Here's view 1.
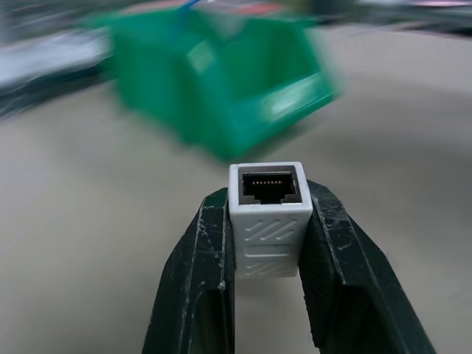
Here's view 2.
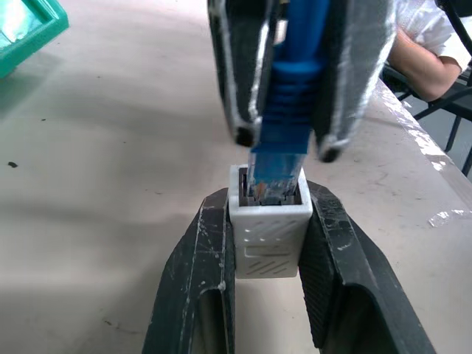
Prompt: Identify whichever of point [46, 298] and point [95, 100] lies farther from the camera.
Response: point [95, 100]

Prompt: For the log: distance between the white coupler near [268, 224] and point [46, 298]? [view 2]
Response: 67 millimeters

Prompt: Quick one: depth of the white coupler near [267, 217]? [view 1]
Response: 74 millimeters

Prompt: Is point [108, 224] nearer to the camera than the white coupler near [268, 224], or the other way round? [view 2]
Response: the white coupler near [268, 224]

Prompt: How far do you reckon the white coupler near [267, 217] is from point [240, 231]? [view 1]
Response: 9 millimeters

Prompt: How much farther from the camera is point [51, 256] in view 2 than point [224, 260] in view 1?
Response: 27 millimeters

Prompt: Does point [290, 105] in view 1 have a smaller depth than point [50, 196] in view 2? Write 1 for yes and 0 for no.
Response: 0

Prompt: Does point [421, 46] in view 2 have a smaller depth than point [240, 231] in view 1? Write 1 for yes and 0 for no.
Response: 0

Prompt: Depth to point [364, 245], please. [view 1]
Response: 64 millimeters

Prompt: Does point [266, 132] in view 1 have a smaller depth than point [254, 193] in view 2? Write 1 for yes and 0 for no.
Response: 0

